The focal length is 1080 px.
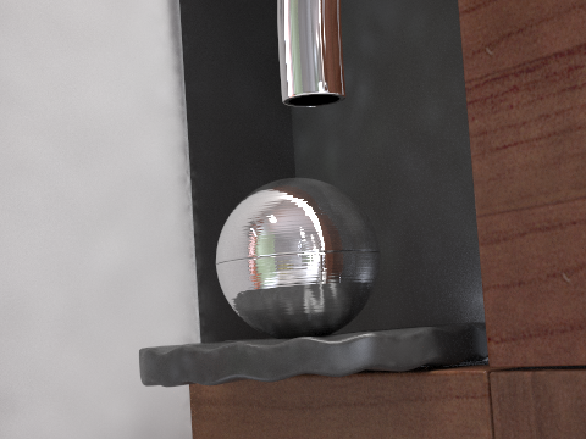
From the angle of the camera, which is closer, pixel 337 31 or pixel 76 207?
pixel 337 31

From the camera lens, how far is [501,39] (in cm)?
56

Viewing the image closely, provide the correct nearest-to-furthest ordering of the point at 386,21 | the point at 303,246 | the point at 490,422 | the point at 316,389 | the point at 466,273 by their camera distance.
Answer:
1. the point at 490,422
2. the point at 303,246
3. the point at 316,389
4. the point at 466,273
5. the point at 386,21

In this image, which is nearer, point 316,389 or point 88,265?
point 316,389

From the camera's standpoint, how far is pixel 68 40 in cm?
80

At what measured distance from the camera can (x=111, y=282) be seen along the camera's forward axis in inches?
31.1

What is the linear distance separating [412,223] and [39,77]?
0.93ft

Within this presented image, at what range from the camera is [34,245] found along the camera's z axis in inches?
30.0

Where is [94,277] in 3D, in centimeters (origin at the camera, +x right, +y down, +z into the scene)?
(-14, 4, 78)

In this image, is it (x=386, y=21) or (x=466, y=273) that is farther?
(x=386, y=21)

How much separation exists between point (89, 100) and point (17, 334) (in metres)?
0.18

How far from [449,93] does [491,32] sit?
0.19 m

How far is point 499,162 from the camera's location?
56 centimetres

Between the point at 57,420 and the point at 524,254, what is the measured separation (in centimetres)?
37

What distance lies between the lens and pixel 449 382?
0.59m

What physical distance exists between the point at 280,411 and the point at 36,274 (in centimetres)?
19

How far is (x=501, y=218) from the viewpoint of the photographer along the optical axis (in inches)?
21.9

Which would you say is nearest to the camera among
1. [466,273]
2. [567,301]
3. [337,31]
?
[337,31]

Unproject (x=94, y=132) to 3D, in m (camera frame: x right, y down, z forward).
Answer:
(-0.14, -0.06, 0.80)

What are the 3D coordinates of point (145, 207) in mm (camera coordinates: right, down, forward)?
(-109, -9, 815)

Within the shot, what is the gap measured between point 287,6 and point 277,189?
35 cm

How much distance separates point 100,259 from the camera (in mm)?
789

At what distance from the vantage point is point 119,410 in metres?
0.78
